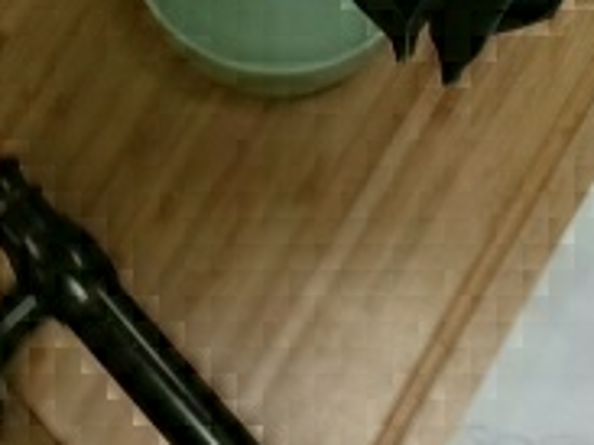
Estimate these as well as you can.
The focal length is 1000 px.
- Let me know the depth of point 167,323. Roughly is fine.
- 392 millimeters
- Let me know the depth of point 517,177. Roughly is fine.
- 402 millimeters
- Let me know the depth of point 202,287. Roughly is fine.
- 393 millimeters
